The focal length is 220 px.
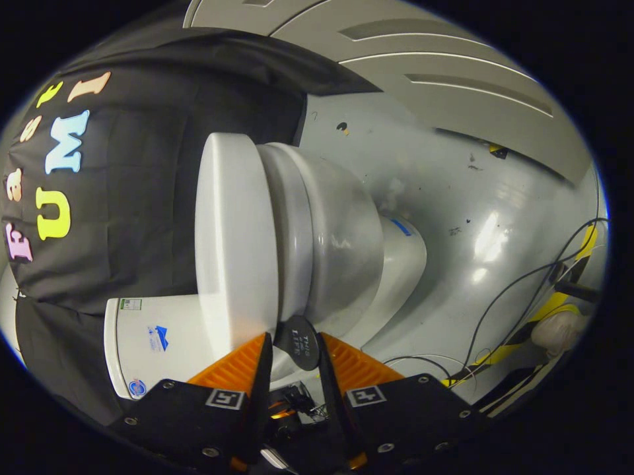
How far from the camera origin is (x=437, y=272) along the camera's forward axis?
45.7 centimetres

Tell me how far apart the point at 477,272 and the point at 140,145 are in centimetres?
132.5

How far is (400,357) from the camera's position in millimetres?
470

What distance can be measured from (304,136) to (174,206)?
0.767 m

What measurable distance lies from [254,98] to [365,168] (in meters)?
0.739

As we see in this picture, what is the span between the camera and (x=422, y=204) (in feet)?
1.700

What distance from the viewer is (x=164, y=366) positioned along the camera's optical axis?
0.286 m

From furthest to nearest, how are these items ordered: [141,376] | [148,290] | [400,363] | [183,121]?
[148,290] > [183,121] > [400,363] > [141,376]

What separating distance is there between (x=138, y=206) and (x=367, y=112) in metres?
1.113

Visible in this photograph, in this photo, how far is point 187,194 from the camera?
89.4 centimetres

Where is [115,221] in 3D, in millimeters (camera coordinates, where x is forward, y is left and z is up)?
(727, 996, 106)

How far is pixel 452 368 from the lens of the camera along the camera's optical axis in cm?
34.6

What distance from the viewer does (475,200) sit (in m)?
0.401

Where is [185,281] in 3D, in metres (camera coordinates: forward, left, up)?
(1.067, 0.760, -0.289)

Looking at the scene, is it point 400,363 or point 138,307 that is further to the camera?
point 400,363

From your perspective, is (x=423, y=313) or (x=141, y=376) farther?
(x=423, y=313)

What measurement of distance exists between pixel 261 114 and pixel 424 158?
83.8cm

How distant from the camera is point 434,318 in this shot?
0.431m

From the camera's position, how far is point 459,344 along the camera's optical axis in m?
0.359

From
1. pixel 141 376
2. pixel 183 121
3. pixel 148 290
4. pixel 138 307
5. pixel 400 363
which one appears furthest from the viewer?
pixel 148 290

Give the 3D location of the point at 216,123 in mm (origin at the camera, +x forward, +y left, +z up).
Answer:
(815, 456, 637)

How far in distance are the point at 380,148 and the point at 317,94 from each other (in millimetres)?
626

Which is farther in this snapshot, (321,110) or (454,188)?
(321,110)
